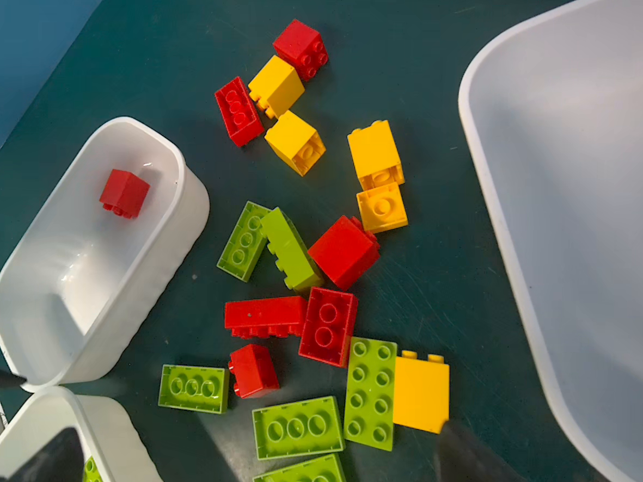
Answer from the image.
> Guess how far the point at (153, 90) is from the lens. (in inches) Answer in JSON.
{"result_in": 17}
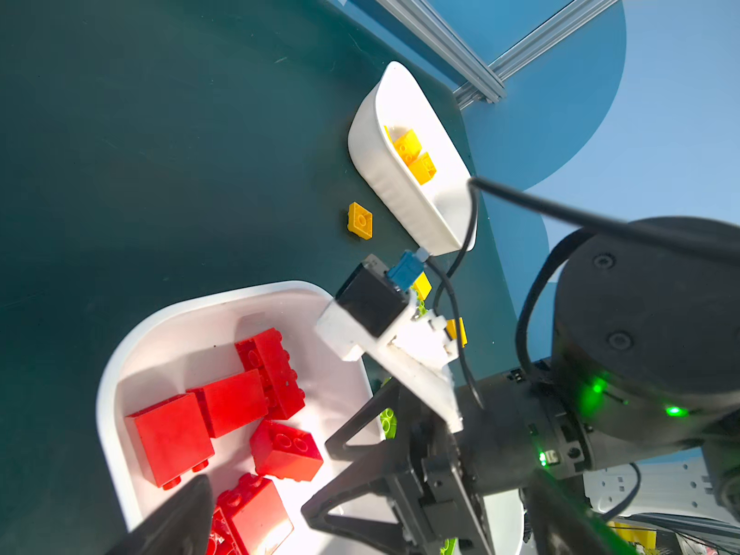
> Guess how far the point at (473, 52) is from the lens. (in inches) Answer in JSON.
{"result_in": 25}
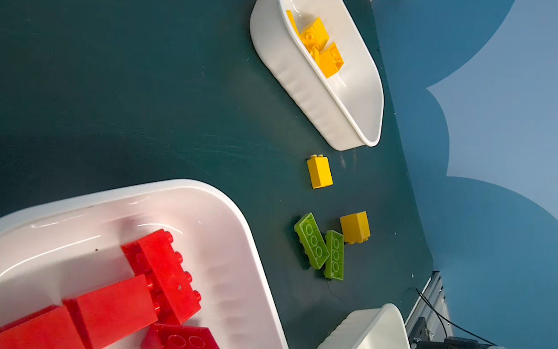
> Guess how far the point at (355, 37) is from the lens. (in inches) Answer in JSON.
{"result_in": 19}
